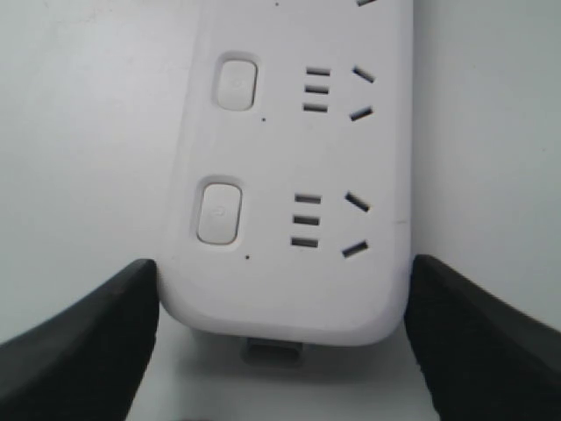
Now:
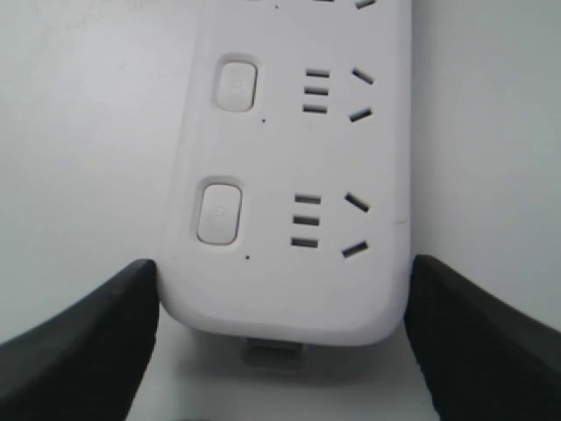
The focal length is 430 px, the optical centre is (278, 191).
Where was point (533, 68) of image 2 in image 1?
[535, 67]
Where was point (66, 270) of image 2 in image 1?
[67, 269]
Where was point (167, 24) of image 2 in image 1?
[168, 24]
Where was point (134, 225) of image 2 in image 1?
[135, 225]
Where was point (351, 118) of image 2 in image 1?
[352, 117]
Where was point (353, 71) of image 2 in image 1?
[354, 69]
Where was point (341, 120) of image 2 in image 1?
[341, 119]
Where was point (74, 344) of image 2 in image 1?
on the gripper
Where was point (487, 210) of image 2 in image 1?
[488, 210]
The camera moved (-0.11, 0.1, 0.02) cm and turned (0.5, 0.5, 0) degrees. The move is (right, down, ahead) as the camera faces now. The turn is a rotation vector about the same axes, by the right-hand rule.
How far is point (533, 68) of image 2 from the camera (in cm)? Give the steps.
In image 1: (535, 67)
Lens distortion: small
Without the rotation = (535, 67) rotated by (-0.5, -0.5, 0) degrees = (529, 72)
Shift in x = 529 - 533 = -4 px, too small to triangulate
Estimated depth ~ 17.2 cm
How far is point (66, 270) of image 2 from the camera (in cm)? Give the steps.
In image 1: (67, 269)
Lens distortion: small
Without the rotation = (67, 269) rotated by (-0.5, -0.5, 0) degrees = (62, 273)
Shift in x = 62 - 66 = -4 px, too small to triangulate
Estimated depth ~ 14.1 cm
